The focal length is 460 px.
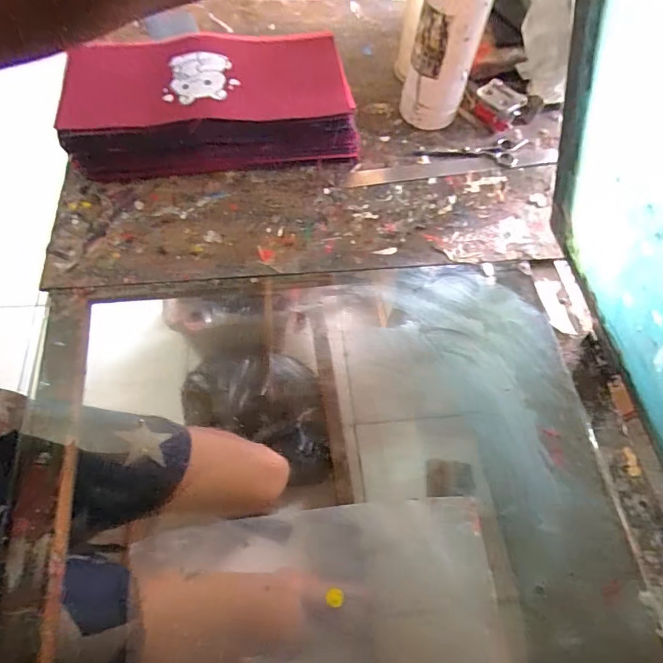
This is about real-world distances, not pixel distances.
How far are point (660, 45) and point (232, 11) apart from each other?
693mm

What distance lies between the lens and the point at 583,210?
476 mm

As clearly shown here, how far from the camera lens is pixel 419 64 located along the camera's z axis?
59.3cm

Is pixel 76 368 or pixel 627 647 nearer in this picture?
pixel 627 647

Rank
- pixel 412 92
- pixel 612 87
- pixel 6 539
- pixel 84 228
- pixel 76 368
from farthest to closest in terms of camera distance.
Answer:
pixel 412 92 → pixel 84 228 → pixel 76 368 → pixel 6 539 → pixel 612 87

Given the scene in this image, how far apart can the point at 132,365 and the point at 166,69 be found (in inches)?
24.92

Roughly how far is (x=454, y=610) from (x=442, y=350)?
24.9 centimetres

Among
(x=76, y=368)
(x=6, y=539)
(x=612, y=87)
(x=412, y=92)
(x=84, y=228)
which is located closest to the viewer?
(x=612, y=87)

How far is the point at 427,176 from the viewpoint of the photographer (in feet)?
2.064

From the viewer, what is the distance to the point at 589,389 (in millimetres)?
502

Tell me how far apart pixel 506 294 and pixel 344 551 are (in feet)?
1.131

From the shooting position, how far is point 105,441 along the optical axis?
0.534m

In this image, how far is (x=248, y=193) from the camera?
0.604 m

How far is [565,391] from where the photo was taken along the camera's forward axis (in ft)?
1.647

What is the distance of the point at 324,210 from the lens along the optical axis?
1.959ft

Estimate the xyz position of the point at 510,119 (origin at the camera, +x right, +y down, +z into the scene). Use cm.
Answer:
(25.8, -30.6, 66.3)

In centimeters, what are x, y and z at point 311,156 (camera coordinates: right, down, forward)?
(-2.7, -23.4, 61.6)

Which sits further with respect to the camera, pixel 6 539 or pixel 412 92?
pixel 412 92

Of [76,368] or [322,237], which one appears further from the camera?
[322,237]

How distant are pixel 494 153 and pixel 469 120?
72 millimetres

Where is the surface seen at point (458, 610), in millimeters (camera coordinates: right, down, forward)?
(108, 239, 392)

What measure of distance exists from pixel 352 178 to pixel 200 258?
9.11 inches

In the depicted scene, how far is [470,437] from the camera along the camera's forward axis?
468mm
